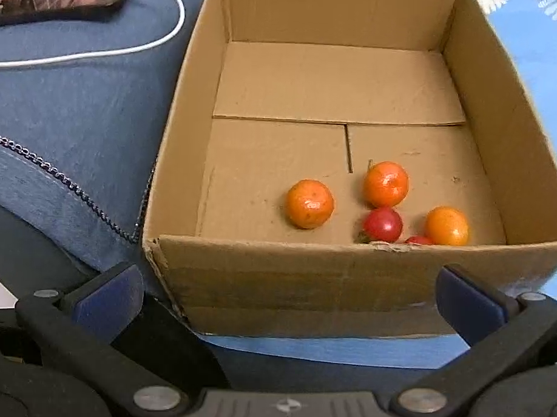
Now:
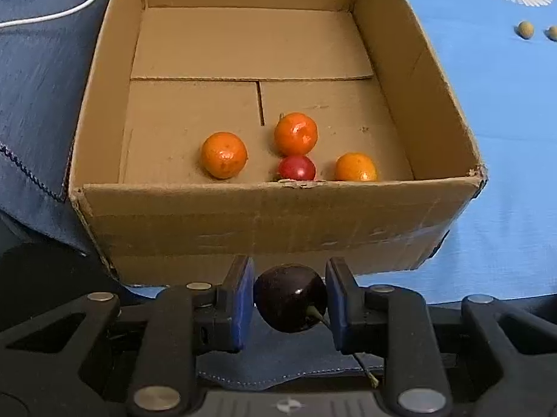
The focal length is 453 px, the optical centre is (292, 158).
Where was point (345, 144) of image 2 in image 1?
[436, 196]
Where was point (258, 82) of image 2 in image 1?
[346, 125]
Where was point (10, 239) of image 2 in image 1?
[76, 278]
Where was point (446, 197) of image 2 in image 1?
[541, 263]
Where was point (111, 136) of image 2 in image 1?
[190, 178]
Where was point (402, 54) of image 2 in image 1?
[497, 101]
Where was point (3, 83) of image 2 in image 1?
[76, 117]
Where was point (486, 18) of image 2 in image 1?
out of view
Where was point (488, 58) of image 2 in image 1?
out of view
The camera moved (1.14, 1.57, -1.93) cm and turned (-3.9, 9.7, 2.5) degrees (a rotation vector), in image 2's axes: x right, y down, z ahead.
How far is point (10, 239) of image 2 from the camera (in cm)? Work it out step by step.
Match in image 1: (76, 278)
Lens distortion: too large to triangulate
Estimated depth: about 29.2 cm
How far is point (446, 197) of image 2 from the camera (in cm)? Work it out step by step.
Match in image 1: (541, 263)
Lens distortion: too large to triangulate
Estimated depth: about 30.7 cm
